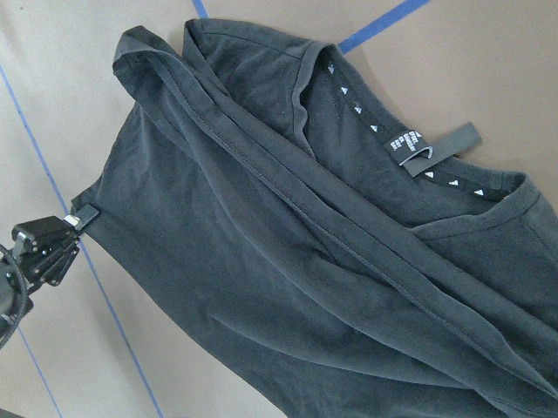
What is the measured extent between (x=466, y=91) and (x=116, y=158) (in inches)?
16.10

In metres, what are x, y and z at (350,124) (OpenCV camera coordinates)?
(0.059, -0.070, 0.338)

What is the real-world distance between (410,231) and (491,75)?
0.128 meters

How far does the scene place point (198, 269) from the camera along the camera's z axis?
48.2 centimetres

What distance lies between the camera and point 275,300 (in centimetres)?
43.0

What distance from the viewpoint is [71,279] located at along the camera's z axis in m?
0.675

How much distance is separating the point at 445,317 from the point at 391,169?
4.86 inches

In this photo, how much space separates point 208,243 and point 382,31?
0.284 metres

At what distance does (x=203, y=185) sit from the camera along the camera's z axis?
0.447 meters

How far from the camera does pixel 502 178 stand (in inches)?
11.31

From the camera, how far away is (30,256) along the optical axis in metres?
0.475

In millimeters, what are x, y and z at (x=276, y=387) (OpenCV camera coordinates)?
(-4, 203, 453)

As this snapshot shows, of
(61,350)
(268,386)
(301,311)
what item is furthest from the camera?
(61,350)

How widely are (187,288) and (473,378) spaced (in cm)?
32.4

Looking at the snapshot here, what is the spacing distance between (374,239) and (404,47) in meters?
0.150

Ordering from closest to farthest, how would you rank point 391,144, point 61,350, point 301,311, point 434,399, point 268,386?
point 391,144, point 434,399, point 301,311, point 268,386, point 61,350

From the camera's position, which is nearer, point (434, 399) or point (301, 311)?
point (434, 399)

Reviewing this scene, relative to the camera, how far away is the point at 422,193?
325mm

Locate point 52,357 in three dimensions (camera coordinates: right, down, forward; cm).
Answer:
(-45.3, 29.9, 80.1)

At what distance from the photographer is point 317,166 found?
0.349 m

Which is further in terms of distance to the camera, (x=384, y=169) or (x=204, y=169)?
(x=204, y=169)

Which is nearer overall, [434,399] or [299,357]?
[434,399]

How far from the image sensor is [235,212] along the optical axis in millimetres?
381
